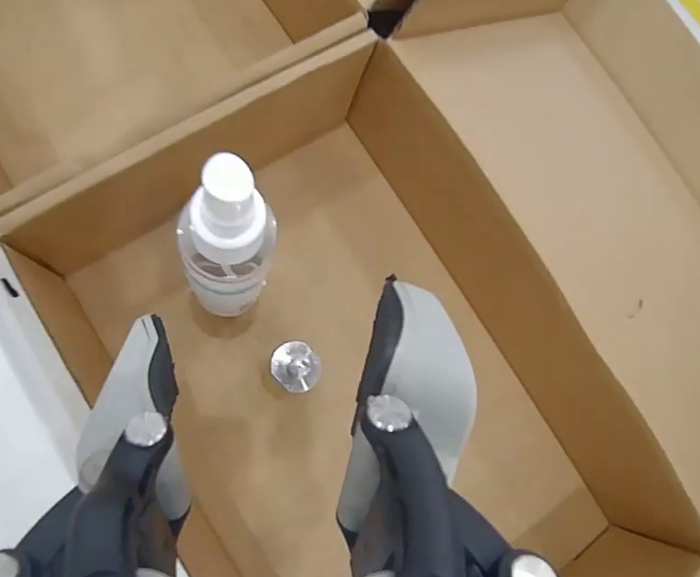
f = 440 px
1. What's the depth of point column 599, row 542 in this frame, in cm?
Around 27.5 cm
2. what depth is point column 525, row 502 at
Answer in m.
Around 0.273 m
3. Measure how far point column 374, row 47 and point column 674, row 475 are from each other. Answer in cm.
Around 26.6 cm
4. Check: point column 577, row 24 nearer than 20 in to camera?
Yes
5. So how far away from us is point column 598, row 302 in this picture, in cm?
Around 24.1 cm
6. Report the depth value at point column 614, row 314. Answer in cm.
Around 24.4 cm
